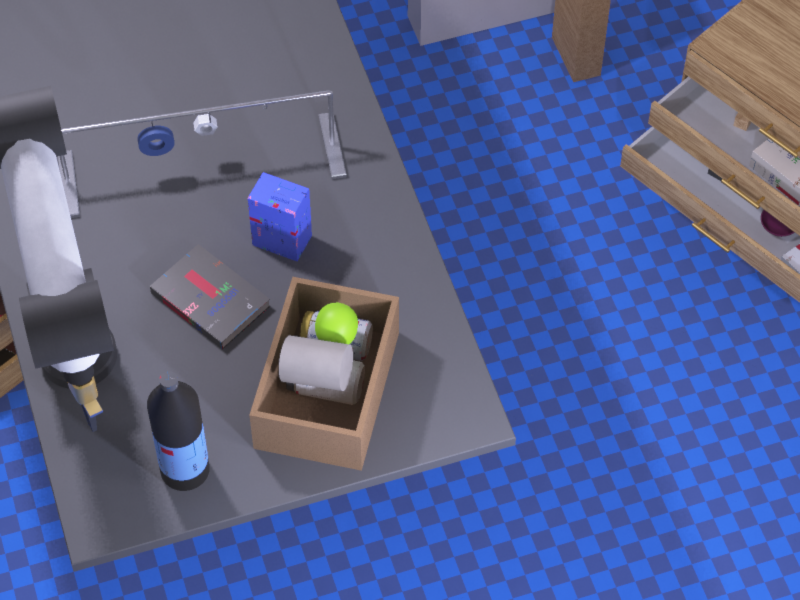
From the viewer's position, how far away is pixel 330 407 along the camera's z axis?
3.640m

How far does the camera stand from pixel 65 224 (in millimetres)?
2963

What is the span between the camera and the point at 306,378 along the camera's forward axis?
3519 mm

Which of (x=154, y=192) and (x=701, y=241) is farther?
(x=701, y=241)

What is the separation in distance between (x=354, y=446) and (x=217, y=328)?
387 millimetres

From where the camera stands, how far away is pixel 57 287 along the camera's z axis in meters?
2.919

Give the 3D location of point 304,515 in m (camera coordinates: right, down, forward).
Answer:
(-0.216, 0.488, 4.524)

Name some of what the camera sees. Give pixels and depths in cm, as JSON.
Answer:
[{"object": "bottle", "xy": [178, 433], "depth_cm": 337.8}]

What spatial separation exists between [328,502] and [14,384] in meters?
0.801

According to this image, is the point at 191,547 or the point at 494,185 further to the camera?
the point at 494,185

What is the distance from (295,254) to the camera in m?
3.802

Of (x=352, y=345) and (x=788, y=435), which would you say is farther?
(x=788, y=435)

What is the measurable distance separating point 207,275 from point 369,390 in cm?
44.7

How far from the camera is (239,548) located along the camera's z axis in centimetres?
447.8

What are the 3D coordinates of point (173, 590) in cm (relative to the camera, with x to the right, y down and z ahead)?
(-50.1, 64.2, 442.2)

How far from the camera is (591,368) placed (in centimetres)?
474.0

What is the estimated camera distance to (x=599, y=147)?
5.103 m

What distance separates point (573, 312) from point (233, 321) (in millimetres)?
1328
